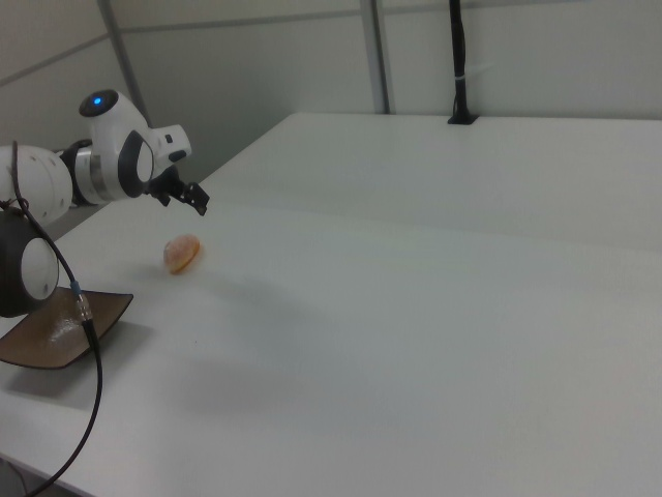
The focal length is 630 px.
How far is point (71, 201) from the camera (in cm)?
85.1
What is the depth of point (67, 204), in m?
0.841
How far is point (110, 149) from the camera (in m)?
1.020
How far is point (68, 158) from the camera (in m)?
1.036
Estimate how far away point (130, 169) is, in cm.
102.6
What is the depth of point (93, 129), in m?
1.025
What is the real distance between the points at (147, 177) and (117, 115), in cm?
11.1
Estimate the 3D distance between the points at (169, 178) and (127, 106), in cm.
18.7
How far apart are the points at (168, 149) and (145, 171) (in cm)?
10.6
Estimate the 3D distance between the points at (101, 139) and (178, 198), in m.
0.257
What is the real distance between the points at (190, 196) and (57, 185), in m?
0.437
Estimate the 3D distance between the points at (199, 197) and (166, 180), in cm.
7.8
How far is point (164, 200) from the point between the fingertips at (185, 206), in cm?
4.6
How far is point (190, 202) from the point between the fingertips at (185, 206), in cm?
7.4
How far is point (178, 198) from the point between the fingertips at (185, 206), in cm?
8.4
